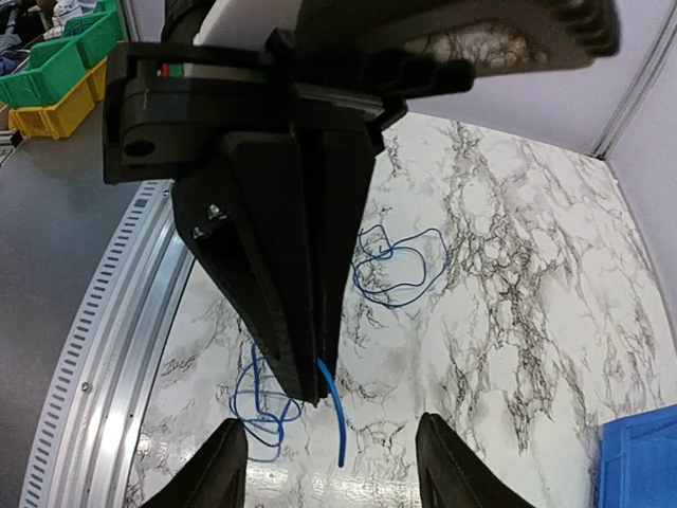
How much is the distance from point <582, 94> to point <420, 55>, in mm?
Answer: 761 mm
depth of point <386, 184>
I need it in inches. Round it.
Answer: 20 in
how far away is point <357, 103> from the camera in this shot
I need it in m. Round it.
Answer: 0.11 m
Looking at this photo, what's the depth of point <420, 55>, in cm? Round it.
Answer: 6 cm
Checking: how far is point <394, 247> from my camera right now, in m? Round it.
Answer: 0.44 m
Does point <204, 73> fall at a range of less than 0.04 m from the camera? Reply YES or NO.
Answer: NO
